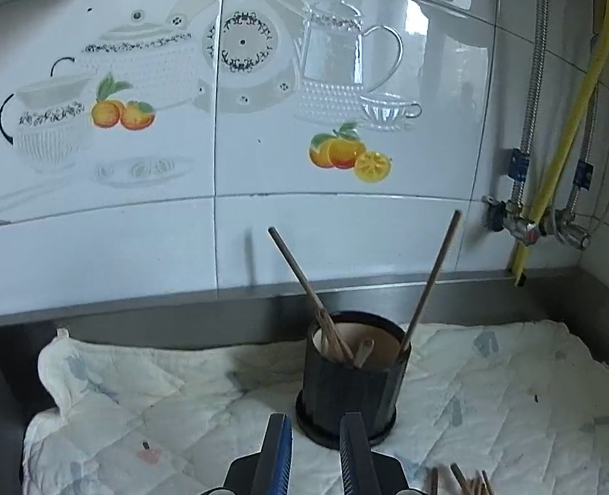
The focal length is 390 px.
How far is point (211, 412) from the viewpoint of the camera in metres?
0.40

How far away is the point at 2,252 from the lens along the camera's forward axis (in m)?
0.34

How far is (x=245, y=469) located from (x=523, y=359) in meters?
0.56

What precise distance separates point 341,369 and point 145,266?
0.24 metres

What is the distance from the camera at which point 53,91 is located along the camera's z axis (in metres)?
0.31

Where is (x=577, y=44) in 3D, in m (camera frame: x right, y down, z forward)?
(0.421, -0.355, 0.446)

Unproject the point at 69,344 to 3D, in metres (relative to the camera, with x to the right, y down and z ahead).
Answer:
(-0.264, 0.095, 0.367)

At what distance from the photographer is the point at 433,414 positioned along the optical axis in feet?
1.36

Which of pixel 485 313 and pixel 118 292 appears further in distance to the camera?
pixel 485 313

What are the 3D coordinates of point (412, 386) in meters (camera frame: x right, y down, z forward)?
(0.139, 0.176, 0.461)

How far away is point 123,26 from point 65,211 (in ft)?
0.66

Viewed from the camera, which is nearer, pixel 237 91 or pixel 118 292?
pixel 237 91

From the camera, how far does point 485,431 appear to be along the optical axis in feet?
1.27

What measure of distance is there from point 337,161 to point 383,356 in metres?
0.22

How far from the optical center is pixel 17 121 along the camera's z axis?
303 millimetres

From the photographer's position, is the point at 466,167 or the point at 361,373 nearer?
the point at 361,373

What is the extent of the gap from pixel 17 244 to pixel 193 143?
0.23 m

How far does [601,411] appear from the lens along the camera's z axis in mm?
402

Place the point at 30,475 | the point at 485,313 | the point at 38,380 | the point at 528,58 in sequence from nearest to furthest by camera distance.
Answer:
the point at 30,475, the point at 38,380, the point at 528,58, the point at 485,313

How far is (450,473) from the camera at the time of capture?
0.33 metres

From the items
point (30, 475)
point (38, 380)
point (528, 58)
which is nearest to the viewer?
point (30, 475)

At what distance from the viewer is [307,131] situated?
0.41 m

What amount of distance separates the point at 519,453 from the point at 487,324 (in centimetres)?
24.0
